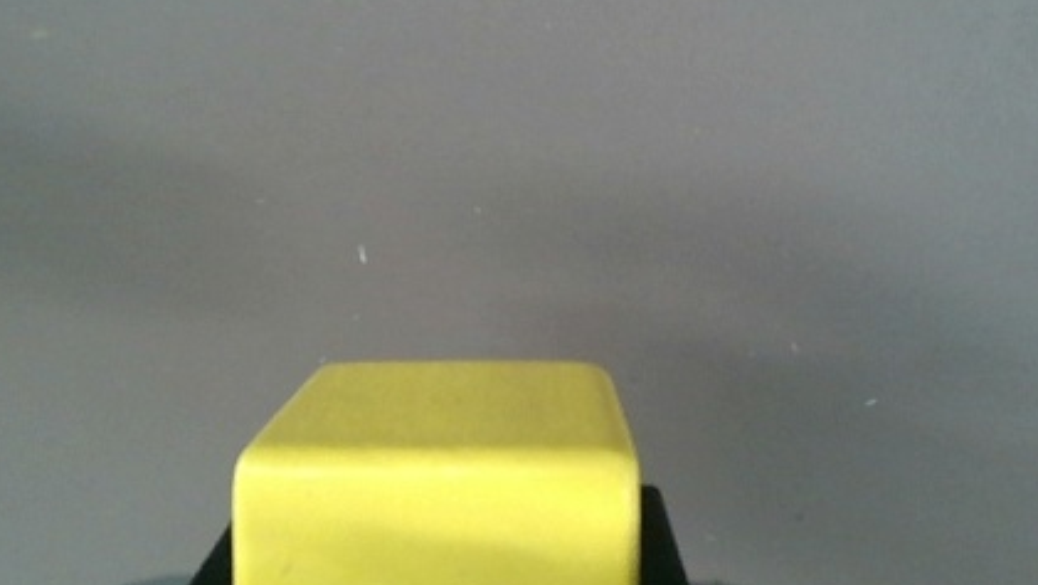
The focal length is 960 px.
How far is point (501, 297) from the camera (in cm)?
33.6
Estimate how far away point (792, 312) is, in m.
0.338
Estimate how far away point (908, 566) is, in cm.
36.2
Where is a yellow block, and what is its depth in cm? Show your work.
Location: (440, 512)
Endpoints: (235, 570), (637, 570)
Size in pixels = 637 - 235 = 402 px
Real size ≈ 5.0 cm
Distance from the camera = focal length × real size / size in pixels = 960 × 5.0 / 402 = 11.9 cm
